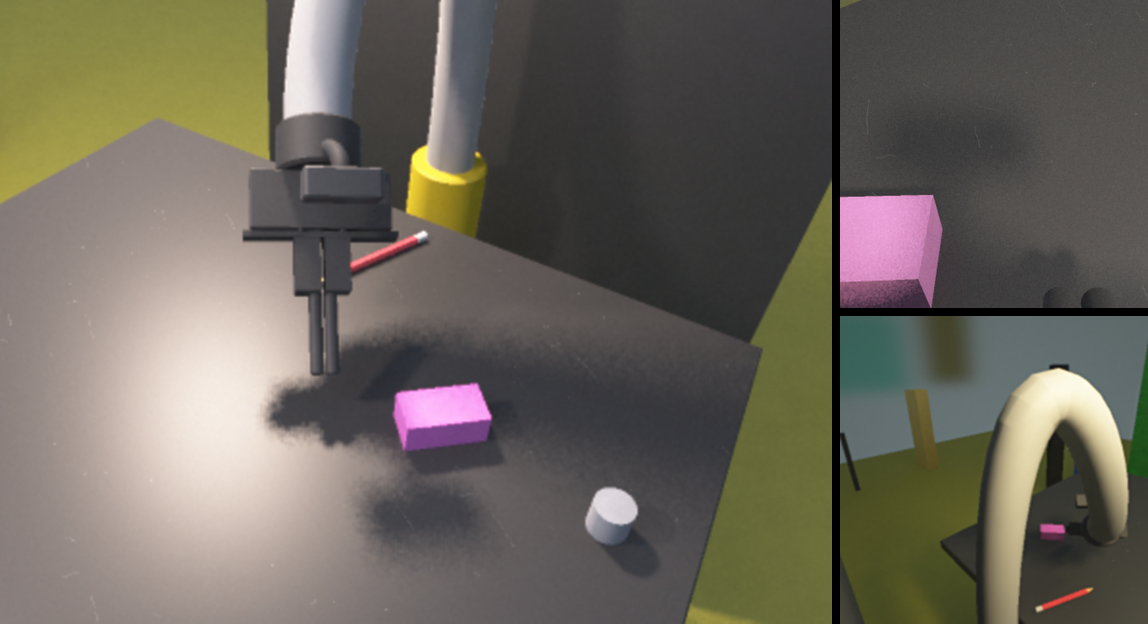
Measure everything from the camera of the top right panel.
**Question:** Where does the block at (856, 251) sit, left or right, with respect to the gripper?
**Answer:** left

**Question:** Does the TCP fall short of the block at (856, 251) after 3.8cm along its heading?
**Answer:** no

